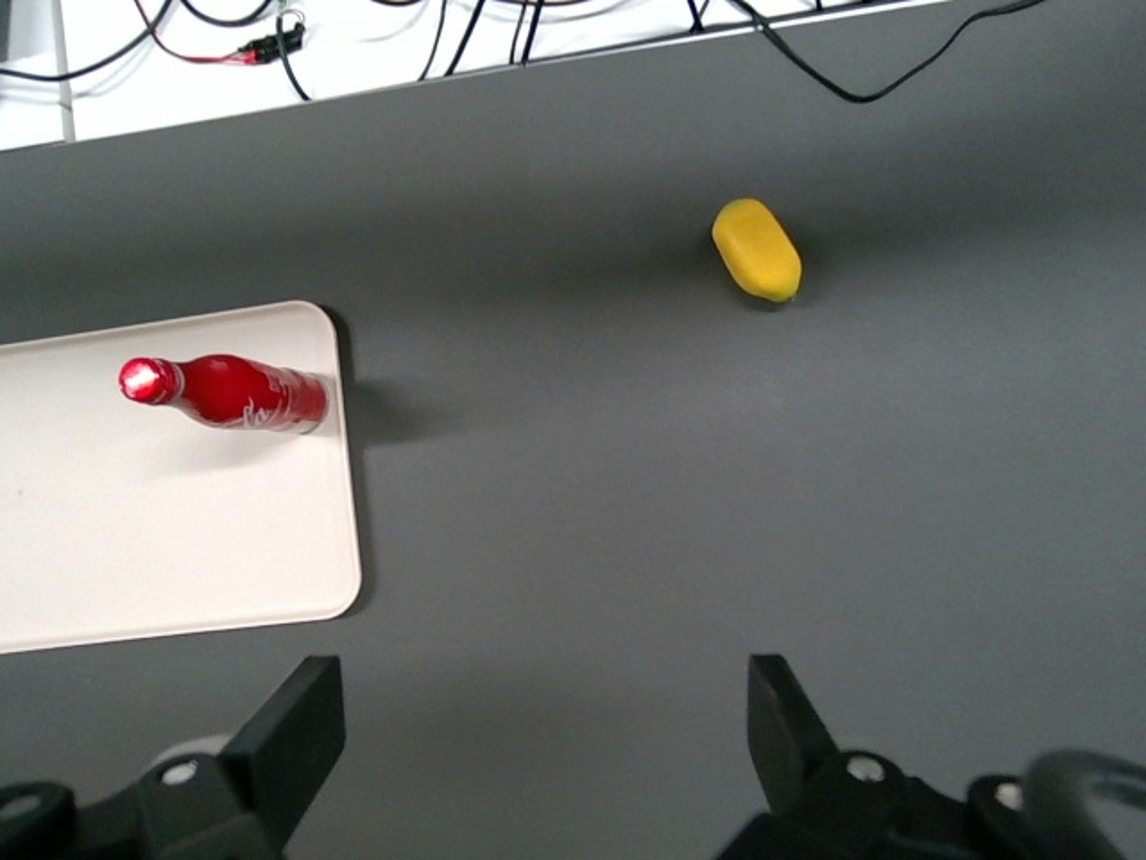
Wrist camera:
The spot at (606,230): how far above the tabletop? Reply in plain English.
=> It's 0.0 in up.
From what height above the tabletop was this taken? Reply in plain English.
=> It's 22.1 in up.
